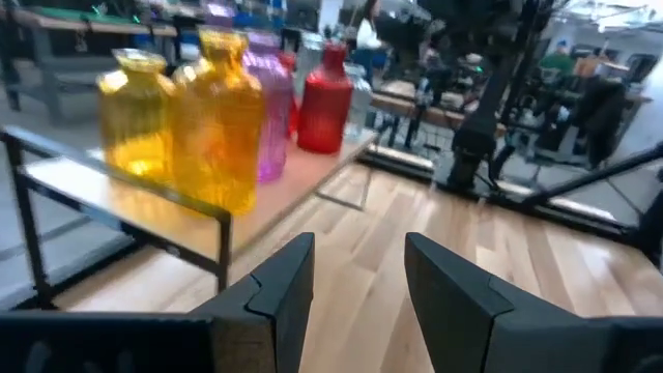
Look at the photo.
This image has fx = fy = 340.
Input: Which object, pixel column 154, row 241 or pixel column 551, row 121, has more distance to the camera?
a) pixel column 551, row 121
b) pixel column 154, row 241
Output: a
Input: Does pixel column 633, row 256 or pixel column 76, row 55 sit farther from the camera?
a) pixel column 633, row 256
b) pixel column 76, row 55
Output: b
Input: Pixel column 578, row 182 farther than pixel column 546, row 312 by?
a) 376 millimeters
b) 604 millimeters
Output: b
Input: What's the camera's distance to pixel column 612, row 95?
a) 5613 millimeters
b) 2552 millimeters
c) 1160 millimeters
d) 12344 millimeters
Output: b
